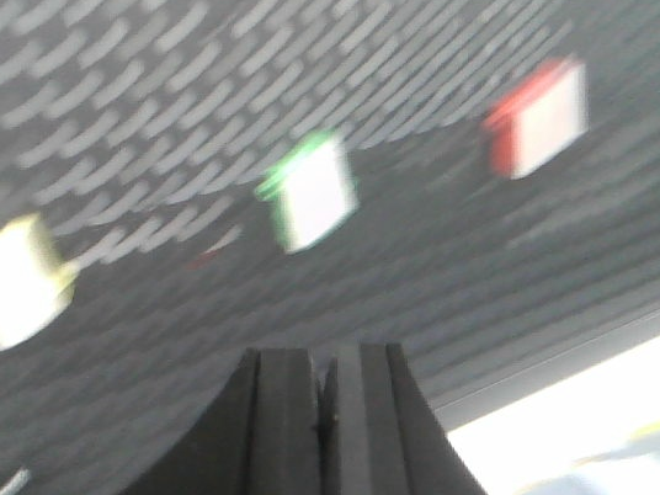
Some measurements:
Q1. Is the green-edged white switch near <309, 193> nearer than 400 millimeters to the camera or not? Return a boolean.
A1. true

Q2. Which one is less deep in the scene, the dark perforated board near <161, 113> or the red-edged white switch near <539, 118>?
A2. dark perforated board

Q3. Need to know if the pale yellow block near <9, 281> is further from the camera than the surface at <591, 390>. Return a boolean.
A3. false

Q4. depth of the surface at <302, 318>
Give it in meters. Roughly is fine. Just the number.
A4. 0.30

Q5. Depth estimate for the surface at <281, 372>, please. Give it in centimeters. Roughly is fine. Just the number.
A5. 10

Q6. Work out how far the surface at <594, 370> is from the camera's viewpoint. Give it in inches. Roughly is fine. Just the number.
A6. 15

